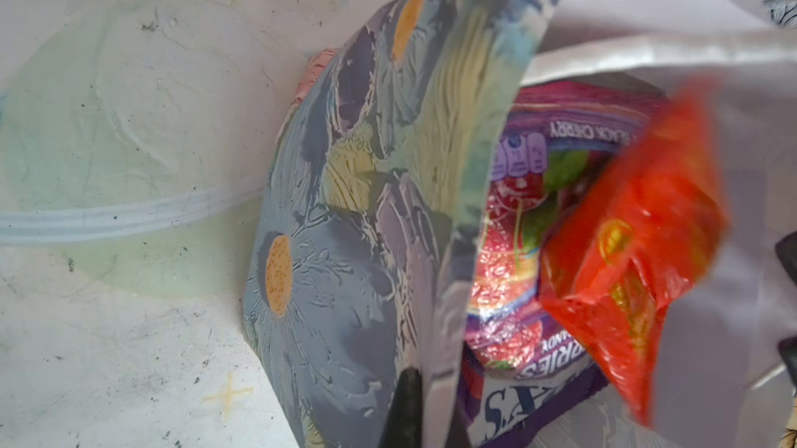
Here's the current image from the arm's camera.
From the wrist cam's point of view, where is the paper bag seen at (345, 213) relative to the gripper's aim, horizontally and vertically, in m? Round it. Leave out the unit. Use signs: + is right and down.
(-0.03, -0.02)

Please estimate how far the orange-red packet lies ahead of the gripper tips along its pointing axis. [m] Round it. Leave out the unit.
0.05

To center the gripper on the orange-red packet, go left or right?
right

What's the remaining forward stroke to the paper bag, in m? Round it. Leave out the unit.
0.05

